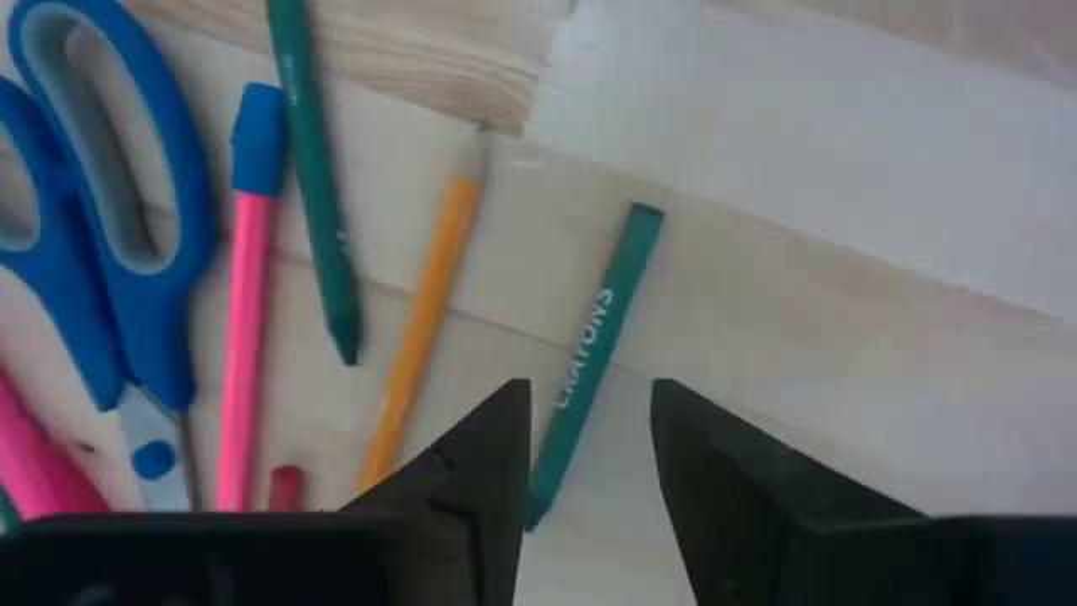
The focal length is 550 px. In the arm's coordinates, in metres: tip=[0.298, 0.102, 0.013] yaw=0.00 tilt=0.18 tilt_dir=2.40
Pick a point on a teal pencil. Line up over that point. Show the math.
Teal pencil: at (593, 344)
Where the gripper would land: (597, 361)
Offset right in the image ≈ -0.001 m
Offset up in the image ≈ 0.004 m
Image right, in the arm's axes = (cos(yaw), sin(yaw)) = (cos(0.00), sin(0.00)) = (1.000, 0.000)
Image up, in the arm's axes = (-sin(yaw), cos(yaw)) = (0.000, 1.000)
Move = offset right × image right + offset up × image up = -0.001 × (1.000, 0.000) + 0.004 × (0.000, 1.000) = (-0.001, 0.004) m
Target = tip + move = (0.298, 0.102) + (-0.001, 0.004) = (0.297, 0.106) m
Distance to move = √((-0.001)² + 0.004²) = 0.004 m
Lined up to begin with (within 0.02 m)? 0.004 < 0.02, so yes
